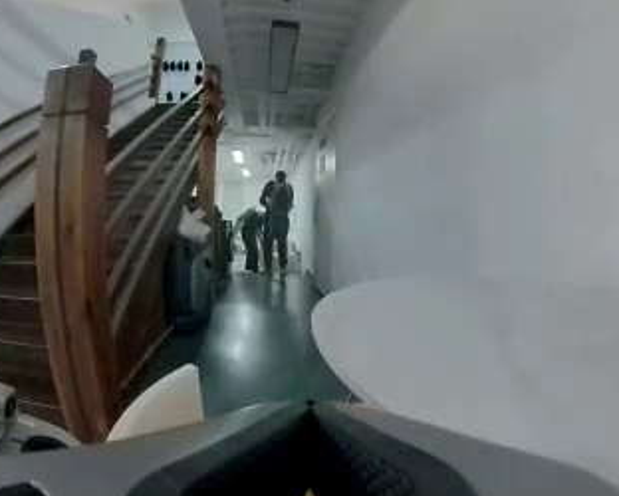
| depth to the wooden staircase at (x=62, y=276) | 0.8 meters |
| the spot at (x=58, y=100)–the spot at (x=332, y=270) distance | 2.7 meters |
| the spot at (x=510, y=147) depth (from camera) | 0.8 meters |
